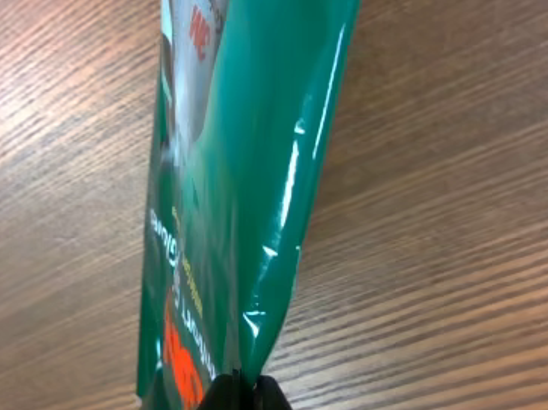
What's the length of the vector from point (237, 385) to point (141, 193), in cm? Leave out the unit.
14.2
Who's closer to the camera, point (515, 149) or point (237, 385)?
point (237, 385)
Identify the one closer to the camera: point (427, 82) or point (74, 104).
point (427, 82)
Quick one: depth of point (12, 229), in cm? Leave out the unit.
23.0
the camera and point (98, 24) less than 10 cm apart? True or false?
false
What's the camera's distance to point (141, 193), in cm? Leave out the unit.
21.2
